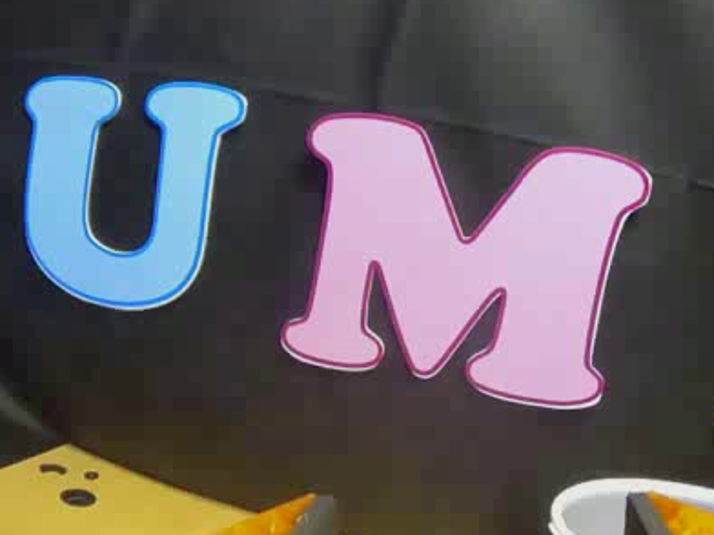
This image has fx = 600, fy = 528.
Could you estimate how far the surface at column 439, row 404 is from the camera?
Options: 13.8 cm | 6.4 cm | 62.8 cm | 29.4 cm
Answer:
62.8 cm
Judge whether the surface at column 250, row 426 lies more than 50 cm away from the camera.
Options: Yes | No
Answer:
Yes
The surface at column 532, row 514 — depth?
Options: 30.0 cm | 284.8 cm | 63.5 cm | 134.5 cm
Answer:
63.5 cm
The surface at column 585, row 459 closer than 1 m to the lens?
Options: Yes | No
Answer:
Yes
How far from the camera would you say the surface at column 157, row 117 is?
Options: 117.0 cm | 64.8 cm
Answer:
64.8 cm
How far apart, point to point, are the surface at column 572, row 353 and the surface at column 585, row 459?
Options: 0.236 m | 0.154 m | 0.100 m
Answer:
0.154 m
